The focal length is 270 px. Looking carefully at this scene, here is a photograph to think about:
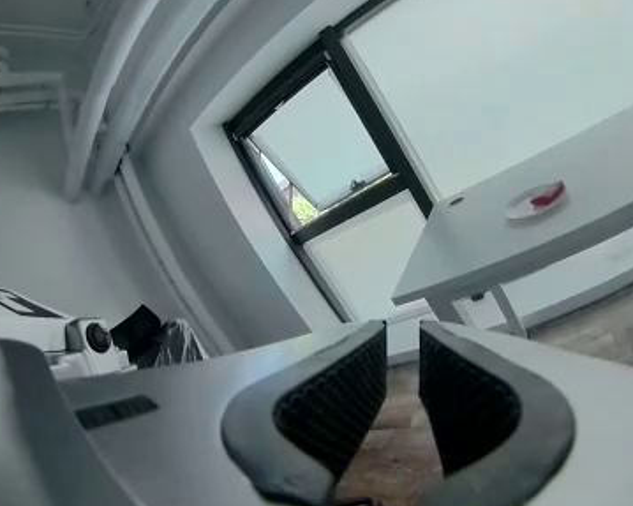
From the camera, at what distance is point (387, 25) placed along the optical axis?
2.837ft

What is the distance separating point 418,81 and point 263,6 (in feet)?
2.520

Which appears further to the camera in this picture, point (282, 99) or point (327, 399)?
point (282, 99)

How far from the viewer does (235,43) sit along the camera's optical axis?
39.63 inches

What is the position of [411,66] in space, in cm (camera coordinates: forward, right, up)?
(90.5, 37.3, 79.9)

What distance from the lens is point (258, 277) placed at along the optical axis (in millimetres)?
1603

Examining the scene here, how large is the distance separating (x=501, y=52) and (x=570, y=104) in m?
0.380

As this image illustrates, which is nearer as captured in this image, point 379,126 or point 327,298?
point 379,126

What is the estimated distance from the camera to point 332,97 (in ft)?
3.723

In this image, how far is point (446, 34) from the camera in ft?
2.510

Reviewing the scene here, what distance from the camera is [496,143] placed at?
87.5 centimetres

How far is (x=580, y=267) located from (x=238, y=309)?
2006mm

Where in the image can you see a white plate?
(526, 210)

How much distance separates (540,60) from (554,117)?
0.254 m

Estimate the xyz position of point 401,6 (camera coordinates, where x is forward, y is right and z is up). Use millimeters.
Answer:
(791, 298, 1051)

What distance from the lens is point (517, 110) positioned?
0.767 meters

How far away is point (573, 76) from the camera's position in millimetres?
574

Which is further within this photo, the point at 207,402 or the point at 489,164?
the point at 489,164
